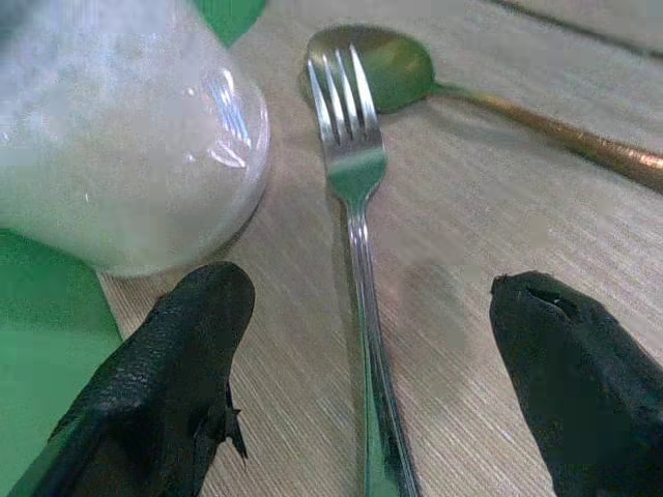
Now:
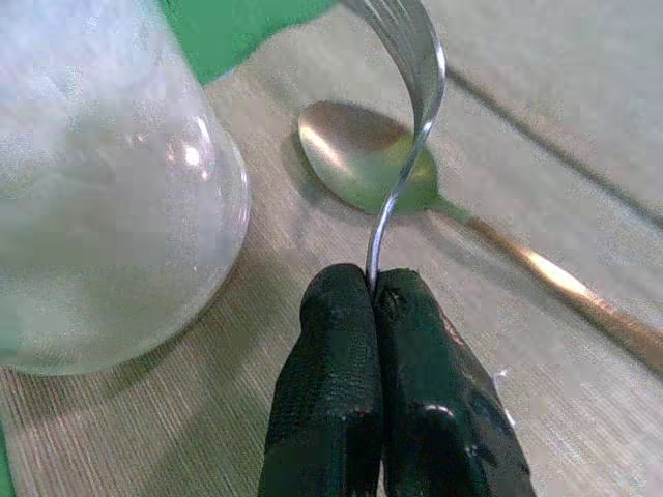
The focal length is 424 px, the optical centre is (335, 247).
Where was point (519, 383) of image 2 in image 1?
[524, 223]
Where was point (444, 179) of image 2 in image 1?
[441, 69]
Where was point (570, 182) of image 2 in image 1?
[562, 42]
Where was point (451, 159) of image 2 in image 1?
[446, 51]
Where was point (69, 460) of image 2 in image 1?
hidden
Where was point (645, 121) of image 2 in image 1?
out of view
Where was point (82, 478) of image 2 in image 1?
hidden
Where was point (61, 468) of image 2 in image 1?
hidden
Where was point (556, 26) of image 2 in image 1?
out of view
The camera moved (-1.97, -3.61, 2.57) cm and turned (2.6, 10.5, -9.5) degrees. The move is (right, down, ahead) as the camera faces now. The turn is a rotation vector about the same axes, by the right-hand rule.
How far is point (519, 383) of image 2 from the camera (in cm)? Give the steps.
In image 1: (524, 223)
Lens distortion: small
Corrected for the turn = (524, 223) rotated by (-2.6, -10.5, 9.5) degrees = (437, 267)
Parallax in y = 267 - 383 = -116 px
Pixels from centre = 267 - 247 = 20 px
Depth = (focal length * move down - pixels from centre * move ahead) / parallax = (424 * (-3.61) - 20 * 2.57) / (-116) = (-1530.64 - 51.4) / (-116) = -1582.04 / (-116) = 13.6 cm
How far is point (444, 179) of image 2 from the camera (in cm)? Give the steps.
In image 1: (441, 69)
Lens distortion: small
Corrected for the turn = (441, 69) rotated by (-2.6, -10.5, 9.5) degrees = (385, 109)
Parallax in y = 109 - 179 = -70 px
Pixels from centre = 109 - 247 = -138 px
Depth = (focal length * move down - pixels from centre * move ahead) / parallax = (424 * (-3.61) - (-138) * 2.57) / (-70) = (-1530.64 - (-354.66)) / (-70) = -1175.98 / (-70) = 16.8 cm
